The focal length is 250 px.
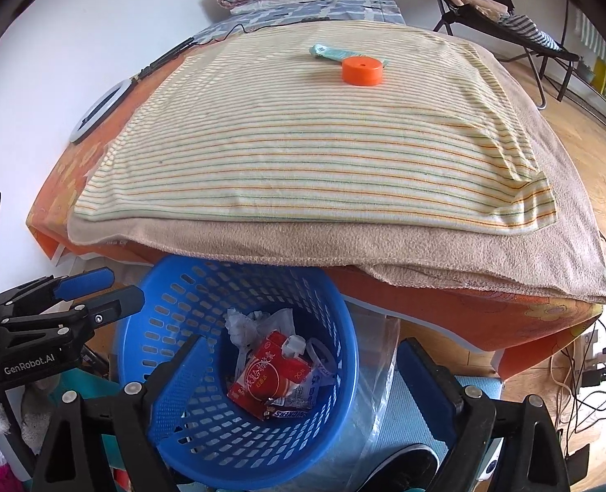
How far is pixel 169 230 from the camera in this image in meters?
0.185

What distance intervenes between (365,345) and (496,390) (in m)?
0.273

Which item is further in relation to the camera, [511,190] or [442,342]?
[442,342]

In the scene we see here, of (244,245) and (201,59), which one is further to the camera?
(201,59)

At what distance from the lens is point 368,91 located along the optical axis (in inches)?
8.70

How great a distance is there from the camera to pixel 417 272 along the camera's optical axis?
145 millimetres

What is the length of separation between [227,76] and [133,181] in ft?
0.657

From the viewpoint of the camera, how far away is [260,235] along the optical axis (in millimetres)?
170

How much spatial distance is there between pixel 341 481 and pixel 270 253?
0.416 metres

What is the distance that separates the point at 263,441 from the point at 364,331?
245 mm

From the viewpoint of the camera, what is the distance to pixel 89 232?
0.221 metres

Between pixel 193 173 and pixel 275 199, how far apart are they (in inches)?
3.67

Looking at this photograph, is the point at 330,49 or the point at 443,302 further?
the point at 330,49

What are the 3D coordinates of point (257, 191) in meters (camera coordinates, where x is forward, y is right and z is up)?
(0.182, -0.034, 0.040)

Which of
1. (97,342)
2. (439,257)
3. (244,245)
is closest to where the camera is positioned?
(439,257)

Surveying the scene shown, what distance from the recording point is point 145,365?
228mm

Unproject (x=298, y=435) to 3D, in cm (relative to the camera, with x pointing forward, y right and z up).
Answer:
(23.0, -0.4, -21.5)

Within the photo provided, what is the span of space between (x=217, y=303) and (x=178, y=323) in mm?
67

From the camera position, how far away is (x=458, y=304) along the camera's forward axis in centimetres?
20.3

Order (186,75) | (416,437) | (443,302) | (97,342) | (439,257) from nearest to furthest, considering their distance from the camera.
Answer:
(439,257) < (443,302) < (416,437) < (186,75) < (97,342)

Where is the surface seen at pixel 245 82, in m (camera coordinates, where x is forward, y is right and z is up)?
(0.274, -0.073, 0.214)

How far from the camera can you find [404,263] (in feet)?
0.455

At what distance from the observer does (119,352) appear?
20.2 cm
